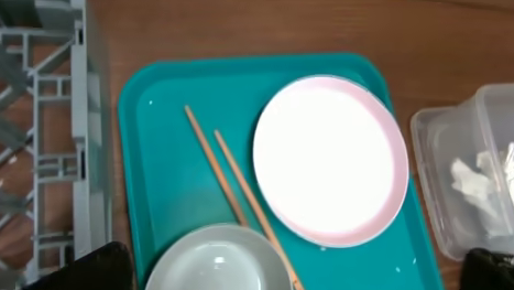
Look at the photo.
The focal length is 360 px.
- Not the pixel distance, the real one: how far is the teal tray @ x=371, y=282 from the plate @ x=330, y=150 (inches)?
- 5.9 in.
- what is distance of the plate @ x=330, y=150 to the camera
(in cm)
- 40.5 cm.
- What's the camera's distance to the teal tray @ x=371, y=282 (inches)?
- 15.1 in.
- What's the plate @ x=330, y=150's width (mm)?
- 186 mm.
